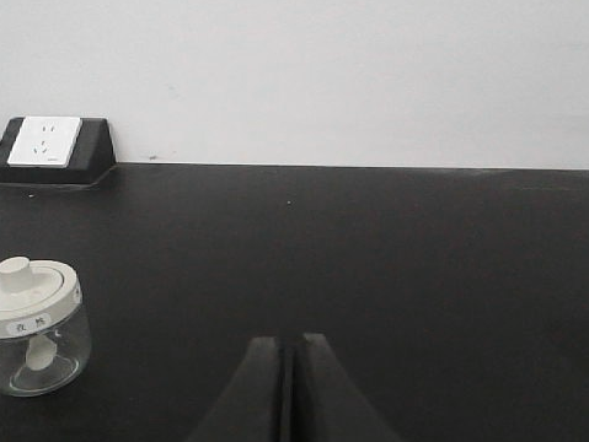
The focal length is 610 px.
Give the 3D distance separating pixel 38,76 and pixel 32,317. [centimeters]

Around 55.9 centimeters.

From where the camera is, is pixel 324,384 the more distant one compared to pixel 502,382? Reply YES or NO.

NO.

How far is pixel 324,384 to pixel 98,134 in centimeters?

Around 83.0 centimeters.

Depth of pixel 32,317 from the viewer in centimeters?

Around 42.0 centimeters.

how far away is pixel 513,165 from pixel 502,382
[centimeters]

Around 45.4 centimeters.

